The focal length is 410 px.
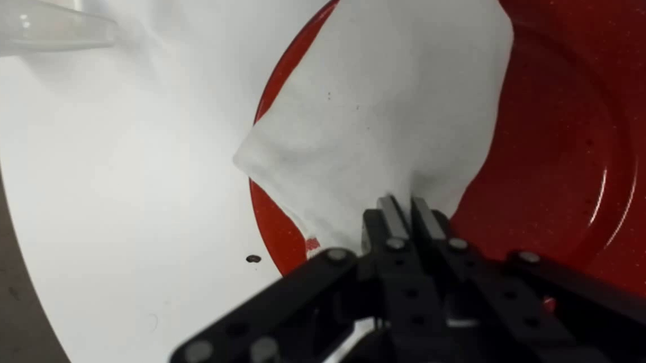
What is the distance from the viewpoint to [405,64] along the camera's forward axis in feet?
0.548

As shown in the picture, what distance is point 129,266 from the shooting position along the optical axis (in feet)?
1.148

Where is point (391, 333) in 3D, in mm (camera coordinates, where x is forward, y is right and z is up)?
(87, 14, -32)

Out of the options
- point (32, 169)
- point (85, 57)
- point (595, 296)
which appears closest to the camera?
point (595, 296)

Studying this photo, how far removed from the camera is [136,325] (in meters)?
0.370

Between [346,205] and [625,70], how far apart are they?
0.165 meters

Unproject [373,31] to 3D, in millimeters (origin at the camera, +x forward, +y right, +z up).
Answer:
(168, 21, 61)

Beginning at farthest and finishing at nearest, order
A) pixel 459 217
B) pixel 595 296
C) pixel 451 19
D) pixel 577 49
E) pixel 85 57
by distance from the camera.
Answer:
1. pixel 85 57
2. pixel 459 217
3. pixel 577 49
4. pixel 451 19
5. pixel 595 296

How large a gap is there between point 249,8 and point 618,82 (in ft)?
0.711

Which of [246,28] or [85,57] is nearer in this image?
[246,28]

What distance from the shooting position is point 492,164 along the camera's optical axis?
254 mm

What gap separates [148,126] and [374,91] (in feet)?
0.660

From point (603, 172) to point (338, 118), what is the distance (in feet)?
0.560

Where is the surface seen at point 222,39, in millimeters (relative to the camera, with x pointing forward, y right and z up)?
(275, -66, 94)

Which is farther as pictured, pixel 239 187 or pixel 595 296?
pixel 239 187

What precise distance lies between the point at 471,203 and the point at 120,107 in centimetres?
25.7

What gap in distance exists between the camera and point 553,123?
0.238 metres

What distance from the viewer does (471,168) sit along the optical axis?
179 mm

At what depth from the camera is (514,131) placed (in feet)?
0.804

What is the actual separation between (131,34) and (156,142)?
0.076 meters

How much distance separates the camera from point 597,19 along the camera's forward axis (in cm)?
20.7

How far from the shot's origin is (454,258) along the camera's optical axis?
0.123 m

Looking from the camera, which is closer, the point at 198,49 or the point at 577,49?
the point at 577,49
